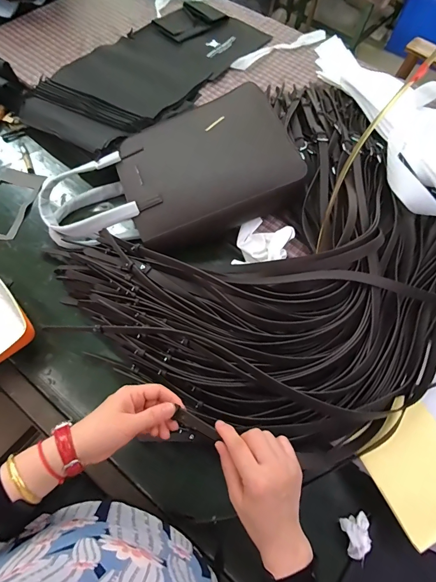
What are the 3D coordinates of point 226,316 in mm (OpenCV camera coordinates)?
(17, 48, 614)

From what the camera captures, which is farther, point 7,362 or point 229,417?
point 7,362

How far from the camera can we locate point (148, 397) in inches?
16.20

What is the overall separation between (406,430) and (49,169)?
3.168ft

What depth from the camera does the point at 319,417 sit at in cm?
52.5

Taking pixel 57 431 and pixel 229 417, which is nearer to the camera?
pixel 57 431

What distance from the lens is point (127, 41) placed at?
100.0 centimetres

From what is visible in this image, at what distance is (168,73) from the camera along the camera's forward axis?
38.99 inches

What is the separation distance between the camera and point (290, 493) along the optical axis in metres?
0.349

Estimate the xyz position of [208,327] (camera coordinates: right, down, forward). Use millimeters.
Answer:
(-17, 69, 612)

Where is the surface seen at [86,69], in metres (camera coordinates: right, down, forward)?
(-0.380, -0.640, 0.938)

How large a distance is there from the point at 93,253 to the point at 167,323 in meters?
0.228

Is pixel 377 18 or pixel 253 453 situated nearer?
pixel 253 453

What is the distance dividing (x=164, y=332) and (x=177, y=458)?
21.9 centimetres

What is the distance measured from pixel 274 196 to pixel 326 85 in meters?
0.558

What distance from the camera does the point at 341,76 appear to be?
926 mm

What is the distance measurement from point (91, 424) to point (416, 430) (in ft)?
1.686

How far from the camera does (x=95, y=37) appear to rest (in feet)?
3.355

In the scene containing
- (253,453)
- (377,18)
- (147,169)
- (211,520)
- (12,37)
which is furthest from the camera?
(377,18)

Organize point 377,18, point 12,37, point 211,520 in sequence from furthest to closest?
point 377,18 → point 12,37 → point 211,520

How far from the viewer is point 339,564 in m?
0.519

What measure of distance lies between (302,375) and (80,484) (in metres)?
0.397

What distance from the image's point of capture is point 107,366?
63.7 cm
